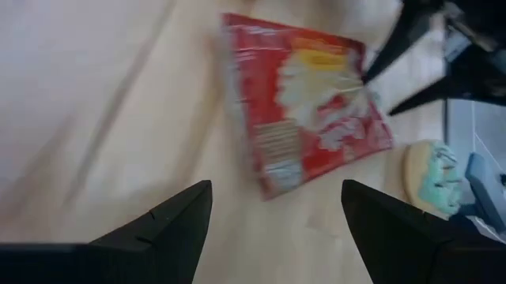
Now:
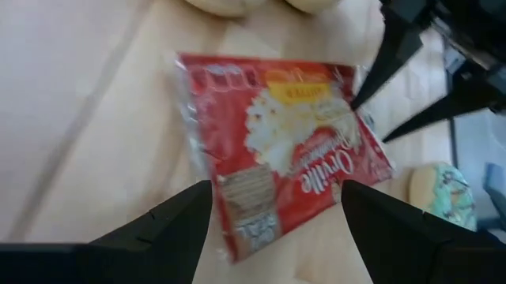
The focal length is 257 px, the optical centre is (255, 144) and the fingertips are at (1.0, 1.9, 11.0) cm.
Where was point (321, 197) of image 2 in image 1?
[336, 155]
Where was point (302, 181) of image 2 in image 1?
[321, 139]
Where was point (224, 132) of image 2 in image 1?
[259, 86]
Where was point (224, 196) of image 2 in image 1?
[258, 143]
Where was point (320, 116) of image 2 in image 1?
[337, 84]
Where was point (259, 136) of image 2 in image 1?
[288, 95]
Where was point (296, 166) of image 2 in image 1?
[317, 125]
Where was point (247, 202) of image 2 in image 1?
[276, 149]
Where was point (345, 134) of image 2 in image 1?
[357, 104]
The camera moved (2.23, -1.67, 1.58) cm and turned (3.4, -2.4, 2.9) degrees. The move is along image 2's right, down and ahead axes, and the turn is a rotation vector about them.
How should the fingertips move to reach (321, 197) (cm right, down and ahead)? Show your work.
In image 1: (336, 155)
Lens distortion: small
Without the rotation = (336, 155) rotated by (-3.4, 2.4, -2.9) degrees = (349, 166)
Disparity in y = 166 - 197 = -31 px
Pixels from centre = 166 - 144 = 22 px
Depth = (focal length * move down - pixels from centre * move ahead) / disparity = (257 * (-1.67) - 22 * 1.58) / (-31) = (-429.19 - 34.76) / (-31) = -463.95 / (-31) = 15.0 cm
Right of the camera = (x - centre x) * depth / focal length = (321 - 255) * 15.0 / 257 = 3.9 cm
Down from the camera = (y - centre y) * depth / focal length = (197 - 144) * 15.0 / 257 = 3.1 cm
Offset = (right, down, depth) - fingertips = (3.9, 3.1, 15.0) - (1.0, 1.9, 11.0) = (2.9, 1.2, 4.0) cm
Between the fingers? no
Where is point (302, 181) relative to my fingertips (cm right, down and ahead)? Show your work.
In image 1: (321, 139)
Lens distortion: small
Without the rotation = (321, 139) rotated by (-3.4, 2.4, -2.9) degrees = (333, 151)
Disparity in x = 333 - 302 = 31 px
Pixels from centre = 333 - 255 = 78 px
Depth = (focal length * move right - pixels from centre * move ahead) / disparity = (257 * 2.23 - 78 * 1.58) / 31 = (573.11 - 123.24) / 31 = 449.87 / 31 = 14.5 cm
Right of the camera = (x - centre x) * depth / focal length = (302 - 255) * 14.5 / 257 = 2.7 cm
Down from the camera = (y - centre y) * depth / focal length = (181 - 144) * 14.5 / 257 = 2.1 cm
Offset = (right, down, depth) - fingertips = (2.7, 2.1, 14.5) - (1.0, 1.9, 11.0) = (1.7, 0.2, 3.5) cm
Between the fingers? no
